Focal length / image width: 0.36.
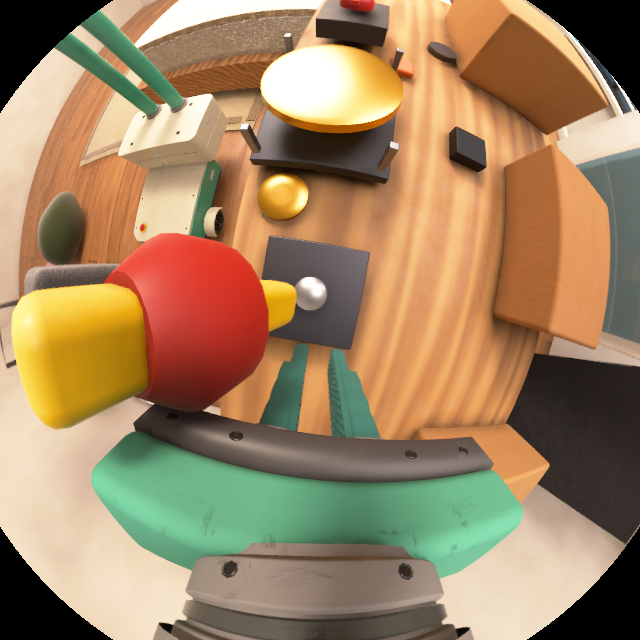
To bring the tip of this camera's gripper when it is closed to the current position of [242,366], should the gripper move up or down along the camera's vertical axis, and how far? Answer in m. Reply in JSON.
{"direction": "up", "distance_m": 0.021}

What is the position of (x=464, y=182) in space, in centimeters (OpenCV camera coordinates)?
(22.6, -21.5, 26.4)

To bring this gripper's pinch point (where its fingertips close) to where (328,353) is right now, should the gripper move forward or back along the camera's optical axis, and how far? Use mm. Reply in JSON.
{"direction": "forward", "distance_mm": 112}

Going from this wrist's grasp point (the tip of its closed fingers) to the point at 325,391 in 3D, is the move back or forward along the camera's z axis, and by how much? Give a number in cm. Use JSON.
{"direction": "forward", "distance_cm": 12.4}

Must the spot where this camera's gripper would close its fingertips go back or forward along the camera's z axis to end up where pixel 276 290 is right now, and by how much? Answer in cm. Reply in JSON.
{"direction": "back", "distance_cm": 8.5}

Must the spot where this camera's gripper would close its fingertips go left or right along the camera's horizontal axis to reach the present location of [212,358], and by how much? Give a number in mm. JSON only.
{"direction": "left", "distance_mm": 25}

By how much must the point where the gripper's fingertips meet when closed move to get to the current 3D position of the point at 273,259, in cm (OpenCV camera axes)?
(-5.2, -10.5, 5.0)

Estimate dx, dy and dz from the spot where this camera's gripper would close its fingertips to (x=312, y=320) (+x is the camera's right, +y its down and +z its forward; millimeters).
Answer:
(-7, -35, 64)

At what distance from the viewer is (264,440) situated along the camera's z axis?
6.4 cm

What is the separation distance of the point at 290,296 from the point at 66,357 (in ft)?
0.396

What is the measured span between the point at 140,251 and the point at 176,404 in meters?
0.045

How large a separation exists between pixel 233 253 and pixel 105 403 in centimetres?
5.8

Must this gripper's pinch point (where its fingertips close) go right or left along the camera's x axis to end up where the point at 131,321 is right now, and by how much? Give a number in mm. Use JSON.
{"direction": "left", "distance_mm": 40}

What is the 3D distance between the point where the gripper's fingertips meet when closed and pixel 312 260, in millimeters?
115

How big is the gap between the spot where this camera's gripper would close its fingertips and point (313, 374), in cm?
12.6

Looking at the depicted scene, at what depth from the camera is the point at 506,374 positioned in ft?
1.074

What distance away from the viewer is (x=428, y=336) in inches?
12.29

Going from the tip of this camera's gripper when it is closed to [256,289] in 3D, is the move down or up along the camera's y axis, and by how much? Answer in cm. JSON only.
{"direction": "up", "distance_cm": 4.5}

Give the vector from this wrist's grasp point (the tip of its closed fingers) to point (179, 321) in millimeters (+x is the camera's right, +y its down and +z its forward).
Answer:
(-31, -35, -159)

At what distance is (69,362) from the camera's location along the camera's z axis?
0.023 m
